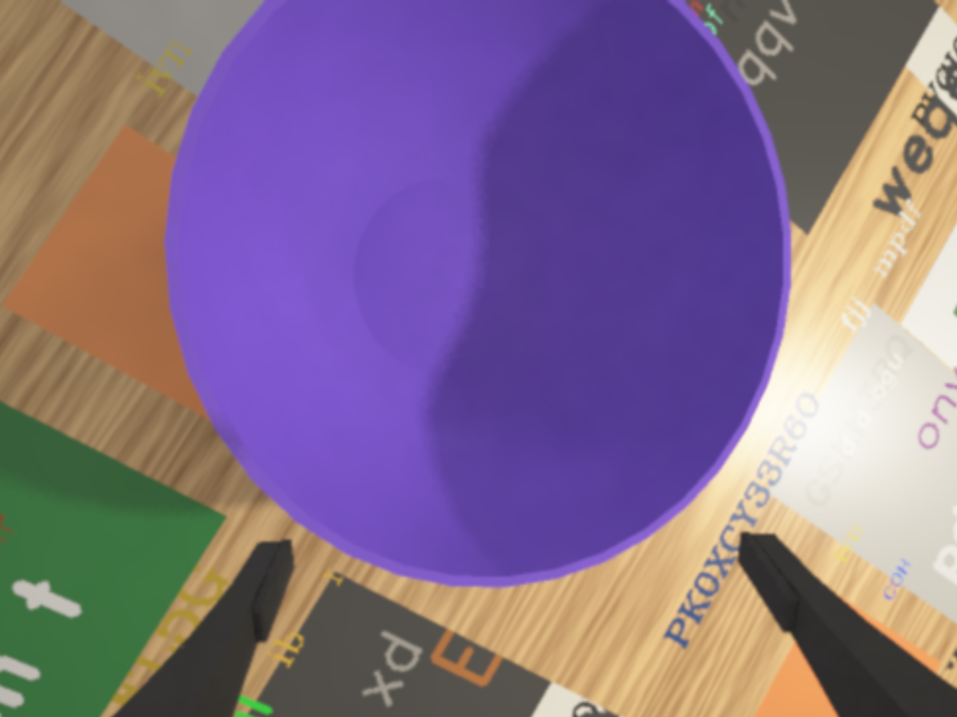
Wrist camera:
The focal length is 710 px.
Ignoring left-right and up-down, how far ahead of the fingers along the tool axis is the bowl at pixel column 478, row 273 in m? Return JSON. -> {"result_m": 0.137}
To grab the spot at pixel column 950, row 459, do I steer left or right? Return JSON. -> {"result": "right"}
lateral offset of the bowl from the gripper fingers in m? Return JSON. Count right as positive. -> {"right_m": -0.004}
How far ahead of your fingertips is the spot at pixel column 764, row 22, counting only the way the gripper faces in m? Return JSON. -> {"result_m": 0.200}
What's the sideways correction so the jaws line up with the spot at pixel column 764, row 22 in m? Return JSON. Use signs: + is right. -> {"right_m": 0.114}
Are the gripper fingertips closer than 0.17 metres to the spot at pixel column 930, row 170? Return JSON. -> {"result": false}
